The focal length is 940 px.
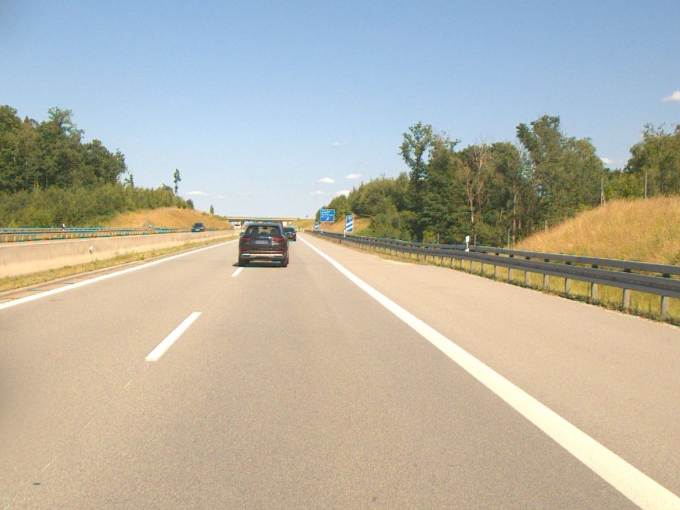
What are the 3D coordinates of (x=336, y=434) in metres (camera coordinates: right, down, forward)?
(-0.02, 1.27, 7.02)

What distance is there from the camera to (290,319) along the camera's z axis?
15.7m

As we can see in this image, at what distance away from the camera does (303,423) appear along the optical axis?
7.48 m

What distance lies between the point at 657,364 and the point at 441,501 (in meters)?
6.37

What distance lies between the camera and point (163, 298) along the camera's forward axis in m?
19.5

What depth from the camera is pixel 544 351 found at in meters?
12.0

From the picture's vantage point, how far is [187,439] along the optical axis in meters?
6.82

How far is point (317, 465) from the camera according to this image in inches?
243

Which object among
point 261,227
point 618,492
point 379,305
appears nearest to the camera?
point 618,492

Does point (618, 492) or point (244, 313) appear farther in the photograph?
point (244, 313)

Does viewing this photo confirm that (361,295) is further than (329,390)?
Yes

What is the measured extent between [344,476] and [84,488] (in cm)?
158

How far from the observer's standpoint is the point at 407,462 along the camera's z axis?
6.23 metres

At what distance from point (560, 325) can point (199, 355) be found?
21.7 feet

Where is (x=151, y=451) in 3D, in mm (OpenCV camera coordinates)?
(-1298, 1287, 6457)

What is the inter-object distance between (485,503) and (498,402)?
10.1ft

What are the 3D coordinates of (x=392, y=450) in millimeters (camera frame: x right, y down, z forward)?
(362, 1295, 6575)

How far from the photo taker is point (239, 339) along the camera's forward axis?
497 inches

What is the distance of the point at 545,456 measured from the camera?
21.1 ft

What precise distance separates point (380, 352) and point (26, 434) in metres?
5.67

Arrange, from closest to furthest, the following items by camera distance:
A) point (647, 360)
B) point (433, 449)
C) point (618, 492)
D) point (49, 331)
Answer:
point (618, 492), point (433, 449), point (647, 360), point (49, 331)

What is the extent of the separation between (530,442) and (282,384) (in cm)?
294

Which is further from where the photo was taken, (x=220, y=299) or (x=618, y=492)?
(x=220, y=299)
